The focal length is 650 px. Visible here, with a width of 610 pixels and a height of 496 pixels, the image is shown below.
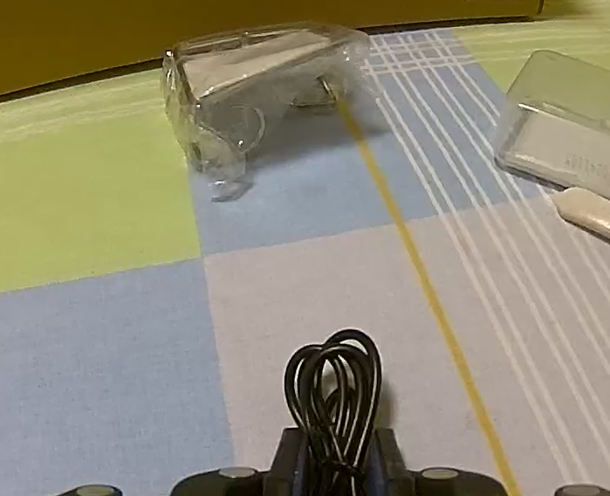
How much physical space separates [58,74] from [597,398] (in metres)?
0.267

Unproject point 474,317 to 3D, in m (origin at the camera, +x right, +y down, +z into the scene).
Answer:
(0.055, 0.022, 0.205)

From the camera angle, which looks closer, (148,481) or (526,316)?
(148,481)

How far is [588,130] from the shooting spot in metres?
0.269

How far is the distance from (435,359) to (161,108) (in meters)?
0.169

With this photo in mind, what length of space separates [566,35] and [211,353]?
0.263 metres

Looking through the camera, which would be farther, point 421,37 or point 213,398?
point 421,37

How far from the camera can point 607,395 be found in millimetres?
183

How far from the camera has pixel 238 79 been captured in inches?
9.29

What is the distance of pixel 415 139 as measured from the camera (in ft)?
0.872

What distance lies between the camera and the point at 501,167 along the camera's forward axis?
25.4cm

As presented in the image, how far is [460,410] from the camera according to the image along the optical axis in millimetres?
183

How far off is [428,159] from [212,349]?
0.389 feet

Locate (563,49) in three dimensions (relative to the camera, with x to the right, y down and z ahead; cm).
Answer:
(13.6, -10.8, 31.5)

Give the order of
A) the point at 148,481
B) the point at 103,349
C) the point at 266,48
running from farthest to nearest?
the point at 266,48, the point at 103,349, the point at 148,481

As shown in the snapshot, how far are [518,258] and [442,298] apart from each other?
0.035m

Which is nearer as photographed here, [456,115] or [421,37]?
[456,115]

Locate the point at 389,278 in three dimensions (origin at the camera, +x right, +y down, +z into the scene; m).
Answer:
(0.028, 0.010, 0.217)

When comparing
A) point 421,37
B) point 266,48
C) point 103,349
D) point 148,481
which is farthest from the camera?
point 421,37

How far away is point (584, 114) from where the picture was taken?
27.7cm

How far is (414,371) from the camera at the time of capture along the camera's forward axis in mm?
192

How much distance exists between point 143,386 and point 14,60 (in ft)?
0.578

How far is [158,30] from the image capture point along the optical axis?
0.285 meters
